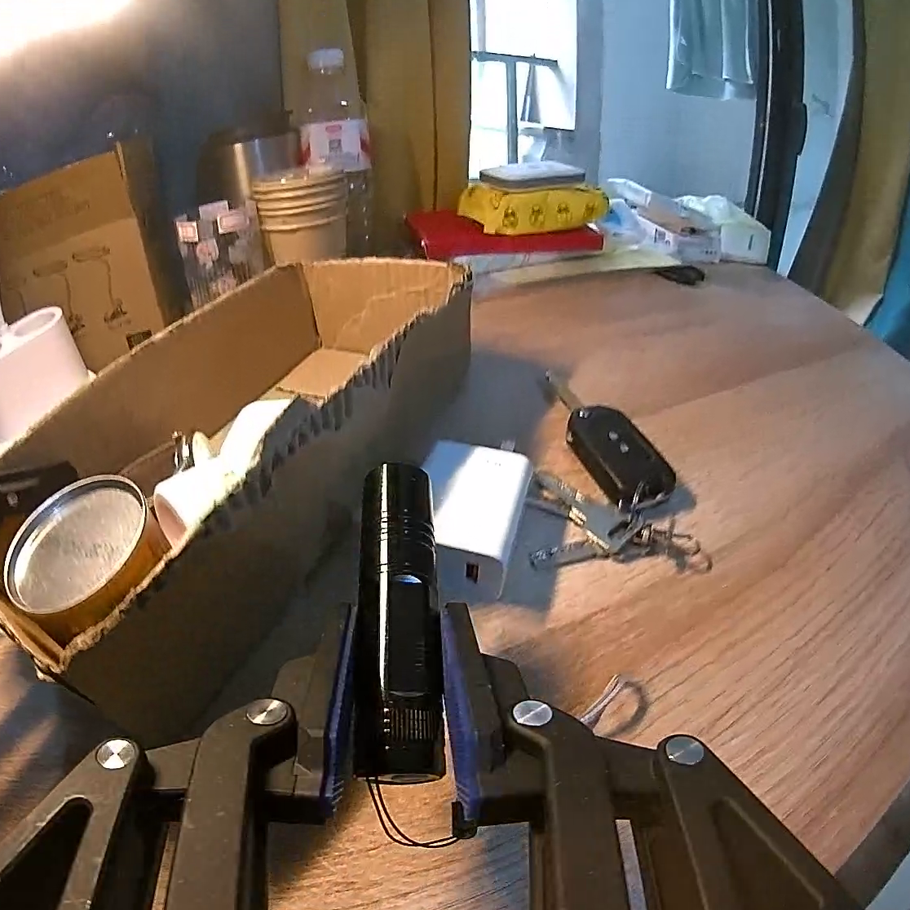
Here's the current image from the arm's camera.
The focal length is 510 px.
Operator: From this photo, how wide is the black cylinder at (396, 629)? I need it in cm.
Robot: 2.0cm.
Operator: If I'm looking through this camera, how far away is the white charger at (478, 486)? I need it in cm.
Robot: 19.6cm.
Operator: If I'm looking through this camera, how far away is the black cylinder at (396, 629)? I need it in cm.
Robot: 11.2cm.
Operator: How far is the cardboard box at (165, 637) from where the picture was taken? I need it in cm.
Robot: 12.5cm.
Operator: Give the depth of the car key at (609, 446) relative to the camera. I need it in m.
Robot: 0.224m.
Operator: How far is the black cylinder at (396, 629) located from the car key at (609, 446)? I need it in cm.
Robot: 16.0cm.
